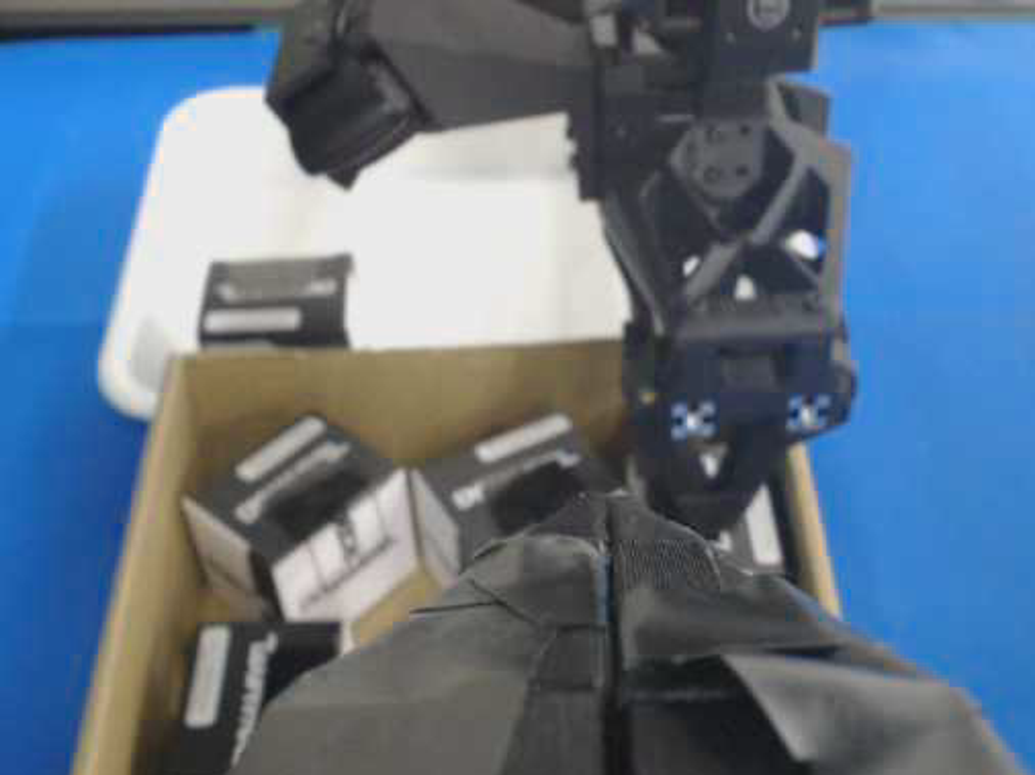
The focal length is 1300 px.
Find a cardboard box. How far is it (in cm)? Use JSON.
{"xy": [420, 403], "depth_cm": 49.2}
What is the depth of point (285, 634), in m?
0.410
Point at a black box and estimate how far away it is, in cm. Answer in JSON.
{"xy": [479, 495], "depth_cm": 45.3}
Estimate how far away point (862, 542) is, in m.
0.509
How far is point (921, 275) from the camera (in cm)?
61.8
